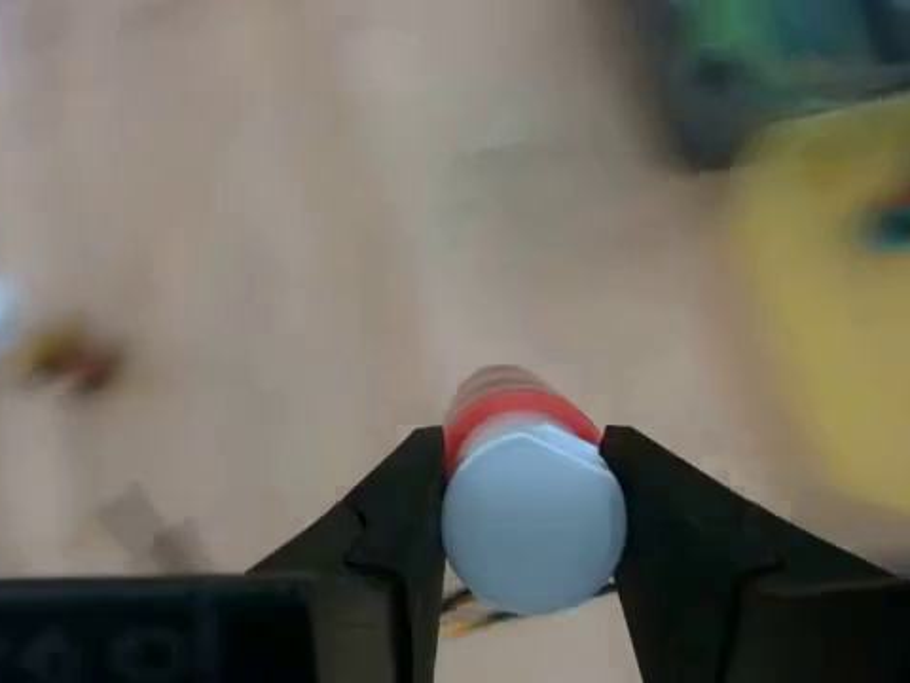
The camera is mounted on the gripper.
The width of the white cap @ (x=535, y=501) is 2.8 centimetres.
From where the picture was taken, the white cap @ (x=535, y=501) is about 9.1 centimetres away.
